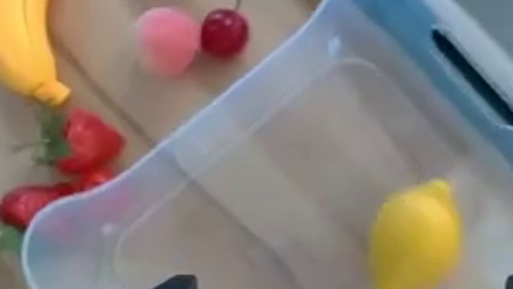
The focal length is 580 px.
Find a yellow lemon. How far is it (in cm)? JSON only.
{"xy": [417, 239], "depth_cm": 26.3}
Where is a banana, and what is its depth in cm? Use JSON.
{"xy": [18, 4], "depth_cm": 27.3}
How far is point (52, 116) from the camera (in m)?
0.29
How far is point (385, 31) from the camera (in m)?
0.30
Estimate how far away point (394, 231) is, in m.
0.27
